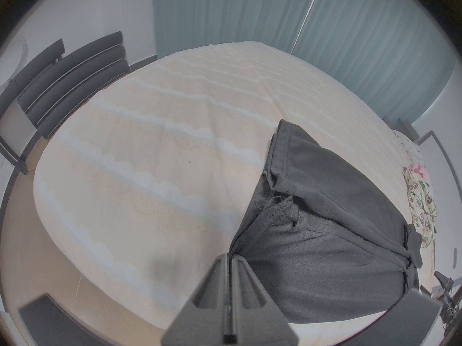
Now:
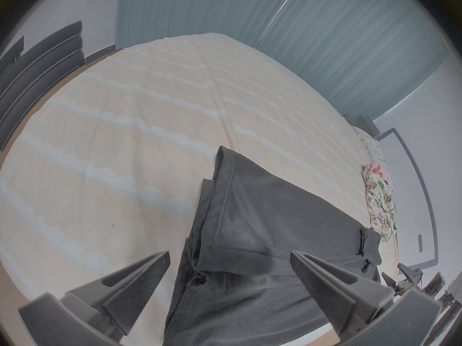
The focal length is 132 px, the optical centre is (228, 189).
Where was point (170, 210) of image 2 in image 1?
[242, 157]
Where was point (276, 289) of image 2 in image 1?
[335, 248]
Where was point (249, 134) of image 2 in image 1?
[299, 116]
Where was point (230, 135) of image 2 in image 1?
[285, 113]
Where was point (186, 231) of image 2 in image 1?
[255, 174]
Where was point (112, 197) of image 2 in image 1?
[191, 142]
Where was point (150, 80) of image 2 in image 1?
[210, 73]
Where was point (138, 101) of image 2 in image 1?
[204, 86]
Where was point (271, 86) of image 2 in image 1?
[311, 84]
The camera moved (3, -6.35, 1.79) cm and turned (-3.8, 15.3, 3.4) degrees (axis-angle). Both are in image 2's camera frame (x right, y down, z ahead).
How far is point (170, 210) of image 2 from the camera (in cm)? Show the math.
Match in image 1: (242, 157)
Lens distortion: small
Without the rotation = (242, 157) rotated by (3.8, -15.3, -3.4) degrees = (204, 147)
Shift in y = 147 - 210 = -63 px
Pixels from centre = 147 - 189 = -42 px
Depth = (focal length * move down - pixels from centre * move ahead) / shift = (132 * (-6.35) - (-42) * 1.79) / (-63) = (-838.2 - (-75.18)) / (-63) = -763.02 / (-63) = 12.1 cm
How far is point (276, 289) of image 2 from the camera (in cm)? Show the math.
Match in image 1: (335, 248)
Lens distortion: too large to triangulate
Depth by eye: about 12.2 cm
